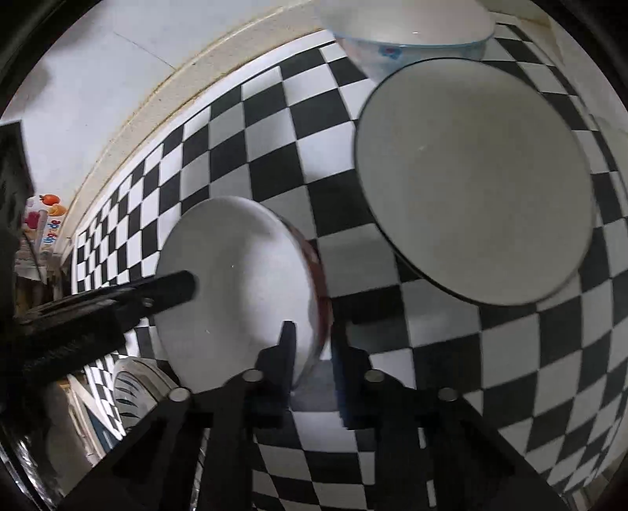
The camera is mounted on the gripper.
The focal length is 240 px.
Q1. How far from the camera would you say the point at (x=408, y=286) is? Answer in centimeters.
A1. approx. 13.9cm

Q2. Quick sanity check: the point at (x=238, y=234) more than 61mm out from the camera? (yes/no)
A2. yes

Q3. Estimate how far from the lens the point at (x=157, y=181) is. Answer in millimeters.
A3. approx. 231mm

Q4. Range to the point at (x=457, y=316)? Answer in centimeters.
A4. approx. 12.6cm

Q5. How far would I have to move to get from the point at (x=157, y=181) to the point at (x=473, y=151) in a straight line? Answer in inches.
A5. approx. 12.1in

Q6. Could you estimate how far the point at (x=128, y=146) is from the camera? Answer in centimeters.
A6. approx. 26.6cm

